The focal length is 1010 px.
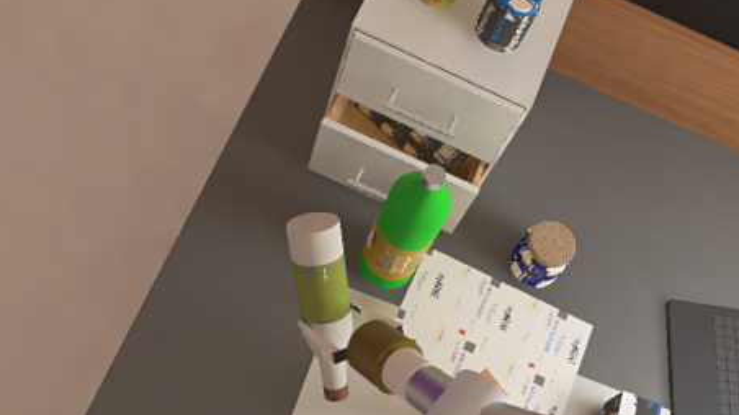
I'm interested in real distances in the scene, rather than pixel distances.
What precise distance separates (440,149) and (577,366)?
1.339 feet

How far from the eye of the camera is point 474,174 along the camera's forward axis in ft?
5.144

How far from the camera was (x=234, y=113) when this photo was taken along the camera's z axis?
2.347 m

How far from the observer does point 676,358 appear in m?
1.606

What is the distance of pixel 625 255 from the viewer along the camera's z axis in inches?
66.25

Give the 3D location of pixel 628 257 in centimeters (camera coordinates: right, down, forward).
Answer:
(43.7, 8.4, 168.3)

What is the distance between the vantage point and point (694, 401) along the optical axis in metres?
1.580

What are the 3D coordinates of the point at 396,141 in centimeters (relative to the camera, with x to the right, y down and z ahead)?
(4.5, -10.9, 167.0)

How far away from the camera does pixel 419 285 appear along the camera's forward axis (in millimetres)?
1588

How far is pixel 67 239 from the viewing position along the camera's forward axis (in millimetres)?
2148

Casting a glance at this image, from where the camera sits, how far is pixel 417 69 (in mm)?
1388

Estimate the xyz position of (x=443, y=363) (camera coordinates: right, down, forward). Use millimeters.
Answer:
(114, 239, 1540)

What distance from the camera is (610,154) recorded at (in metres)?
1.764
